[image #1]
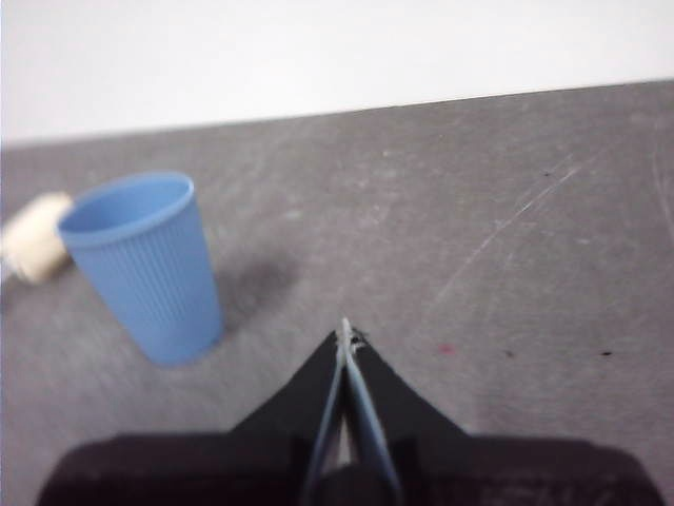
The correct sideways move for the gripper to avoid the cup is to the right.
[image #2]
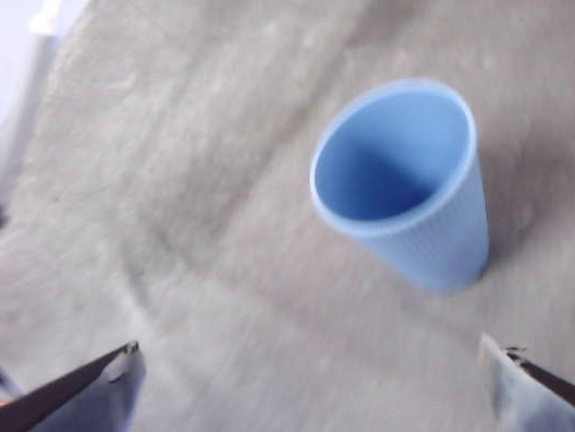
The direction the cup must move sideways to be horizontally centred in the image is left.
